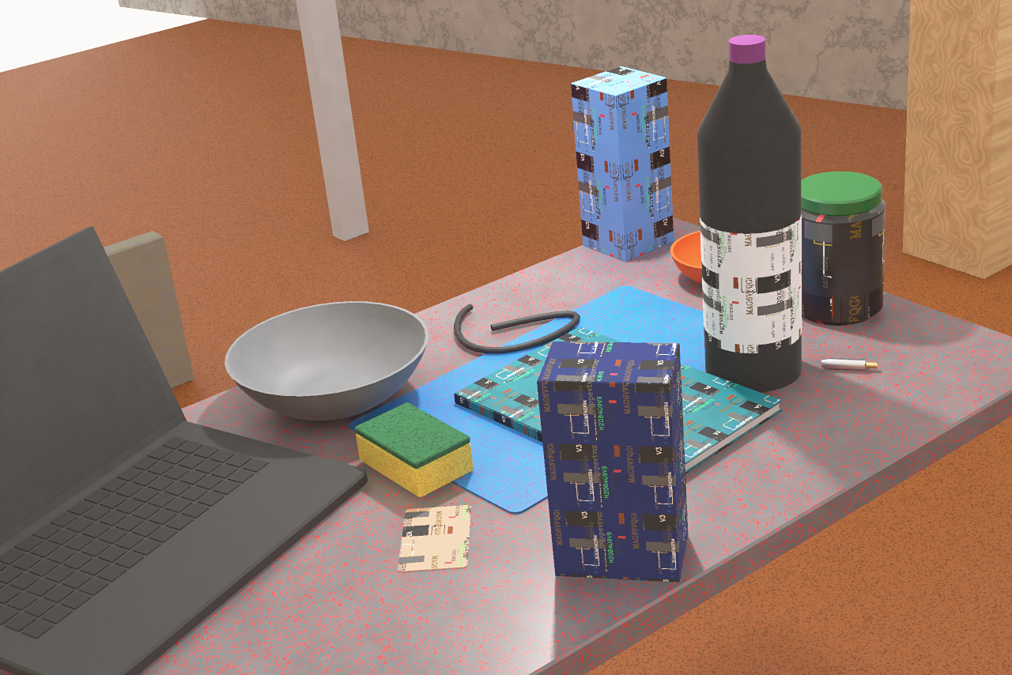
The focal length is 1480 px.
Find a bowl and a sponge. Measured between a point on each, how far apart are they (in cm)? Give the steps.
Bowl: at (328, 358), depth ≈ 143.9 cm
Sponge: at (414, 449), depth ≈ 122.4 cm
Offset in the image plane ≈ 12.1 cm
Depth offset = 143.9 - 122.4 = 21.5 cm
Distance = √(offset in the image plane² + depth offset²) = √(12.1² + 21.5²) = 24.7 cm
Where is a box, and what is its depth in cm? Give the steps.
Position in the image: (623, 162)
Edges: (617, 67), (631, 258)
Apparent size = √((631 - 617)² + (258 - 67)²) = 192 px
Real size ≈ 20.6 cm
Depth = focal length · real size / apparent size = 1480 · 20.6 / 192 = 158.8 cm
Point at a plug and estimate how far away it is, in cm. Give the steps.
Position in the image: (847, 364)
Edges: (821, 363), (877, 365)
Apparent size = √((877 - 821)² + (365 - 363)²) = 56 px
Real size ≈ 4.9 cm
Depth = focal length · real size / apparent size = 1480 · 4.9 / 56 = 129.5 cm
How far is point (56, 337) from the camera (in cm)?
126.3
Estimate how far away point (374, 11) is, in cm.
537.8
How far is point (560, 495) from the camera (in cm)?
107.5
